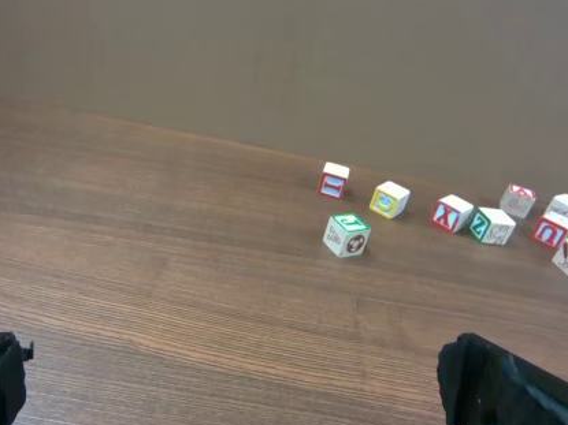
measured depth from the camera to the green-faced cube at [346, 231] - 41.3 centimeters
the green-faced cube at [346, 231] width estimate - 4.0 centimeters
